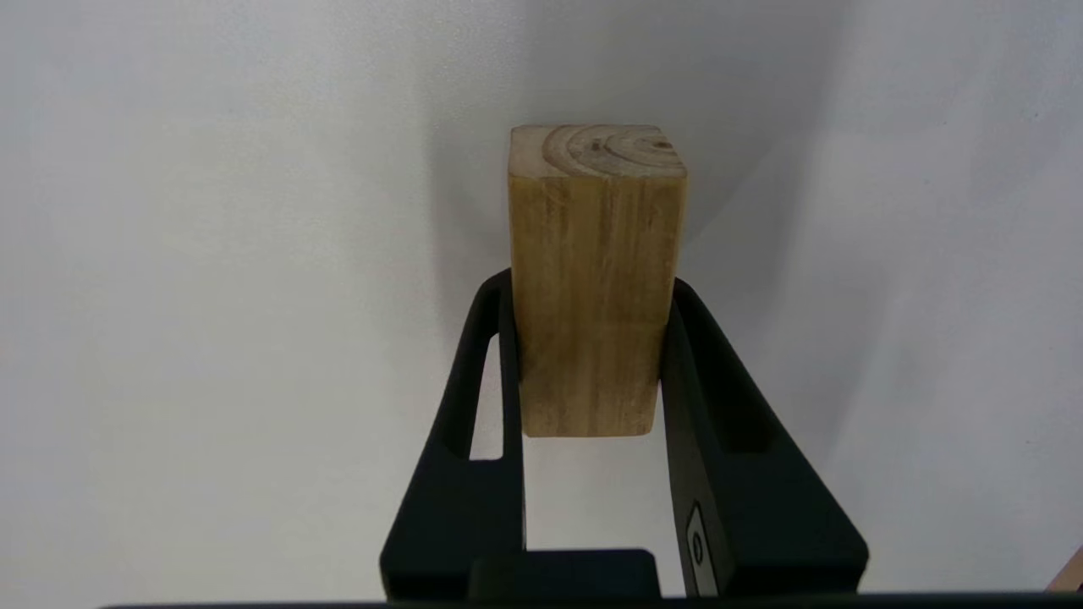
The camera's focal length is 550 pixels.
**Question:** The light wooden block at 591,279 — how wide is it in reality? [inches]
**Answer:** Close to 1.1 in.

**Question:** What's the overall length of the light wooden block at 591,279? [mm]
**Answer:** I make the light wooden block at 591,279 about 64 mm.

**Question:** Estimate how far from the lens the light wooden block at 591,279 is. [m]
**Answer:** Approximately 0.095 m.

